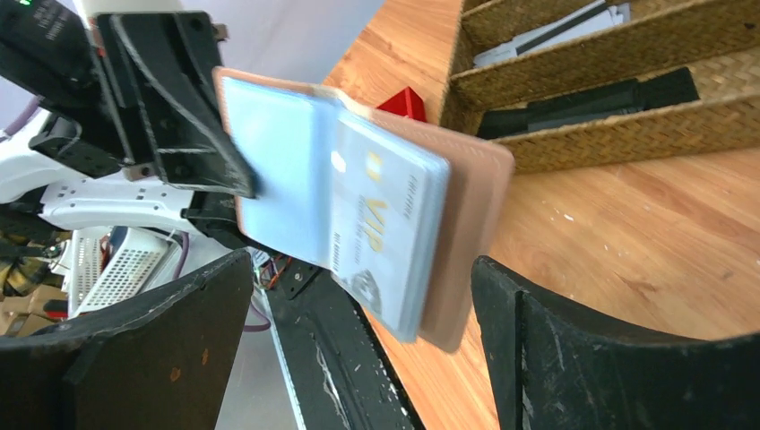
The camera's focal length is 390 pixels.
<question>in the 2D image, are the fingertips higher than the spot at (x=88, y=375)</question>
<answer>Yes.</answer>
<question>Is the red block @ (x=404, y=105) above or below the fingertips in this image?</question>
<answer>In the image, the red block @ (x=404, y=105) is above the fingertips.</answer>
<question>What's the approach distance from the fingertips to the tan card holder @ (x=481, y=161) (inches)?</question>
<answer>About 0.6 inches.</answer>
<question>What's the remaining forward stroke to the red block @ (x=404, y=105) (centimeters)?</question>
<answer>33.3 centimeters.</answer>
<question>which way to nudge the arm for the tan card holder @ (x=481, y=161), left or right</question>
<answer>Right!</answer>
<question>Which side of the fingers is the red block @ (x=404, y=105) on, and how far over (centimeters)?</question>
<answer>Something like 4.1 centimeters to the right.</answer>
